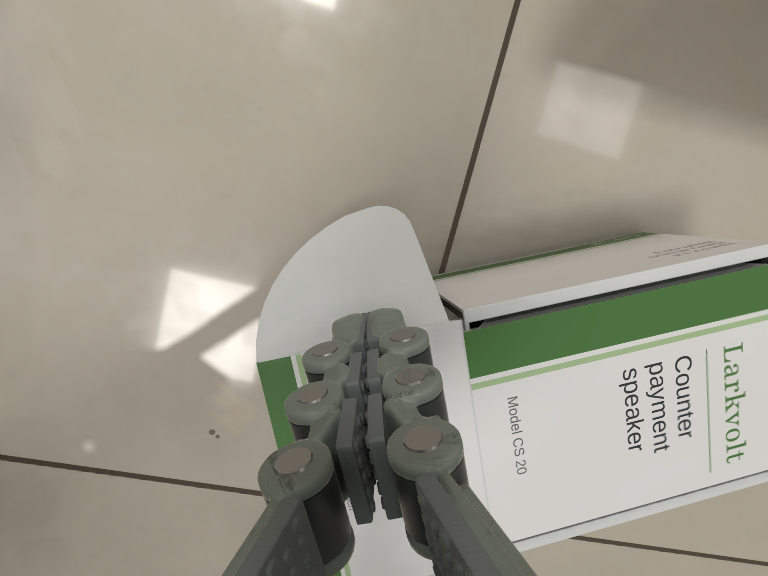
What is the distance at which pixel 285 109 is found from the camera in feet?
0.81

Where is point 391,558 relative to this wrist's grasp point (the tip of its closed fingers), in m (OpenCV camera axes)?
(0.007, 0.100, 0.058)

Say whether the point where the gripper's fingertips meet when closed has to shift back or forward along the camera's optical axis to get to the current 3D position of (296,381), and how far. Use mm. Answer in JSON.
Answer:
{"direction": "forward", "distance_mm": 37}

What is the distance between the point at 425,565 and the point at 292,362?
0.12 m

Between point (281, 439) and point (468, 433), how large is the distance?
0.08m

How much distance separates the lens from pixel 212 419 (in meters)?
0.27

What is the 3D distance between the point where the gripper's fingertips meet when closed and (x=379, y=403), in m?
0.04

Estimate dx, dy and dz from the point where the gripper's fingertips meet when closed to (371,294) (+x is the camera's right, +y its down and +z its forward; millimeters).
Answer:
(-2, -21, 47)

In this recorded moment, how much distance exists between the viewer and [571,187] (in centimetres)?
27.9

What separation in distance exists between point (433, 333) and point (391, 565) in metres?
0.11

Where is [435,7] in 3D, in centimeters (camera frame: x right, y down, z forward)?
(2.9, -15.6, 24.9)

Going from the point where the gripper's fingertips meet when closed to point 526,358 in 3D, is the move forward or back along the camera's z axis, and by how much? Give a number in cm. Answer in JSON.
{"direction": "forward", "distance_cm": 4.9}

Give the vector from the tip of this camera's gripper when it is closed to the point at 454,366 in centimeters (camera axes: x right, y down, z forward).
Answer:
(3.4, 1.0, 4.5)

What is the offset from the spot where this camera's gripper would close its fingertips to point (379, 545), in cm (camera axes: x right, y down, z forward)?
(0.2, 9.3, 5.6)

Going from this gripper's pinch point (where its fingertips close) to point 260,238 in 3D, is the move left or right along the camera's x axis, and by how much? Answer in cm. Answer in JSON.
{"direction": "left", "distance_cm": 6.7}

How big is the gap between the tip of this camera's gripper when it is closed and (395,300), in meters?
0.05

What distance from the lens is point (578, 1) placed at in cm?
26.0

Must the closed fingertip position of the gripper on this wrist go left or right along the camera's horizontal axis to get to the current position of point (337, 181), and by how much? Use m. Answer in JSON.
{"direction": "left", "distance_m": 0.023}

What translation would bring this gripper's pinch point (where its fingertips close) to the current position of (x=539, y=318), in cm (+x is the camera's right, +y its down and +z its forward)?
(7.1, -1.1, 4.7)

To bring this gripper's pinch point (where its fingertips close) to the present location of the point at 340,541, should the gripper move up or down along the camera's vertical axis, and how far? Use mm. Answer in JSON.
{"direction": "down", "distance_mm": 27}
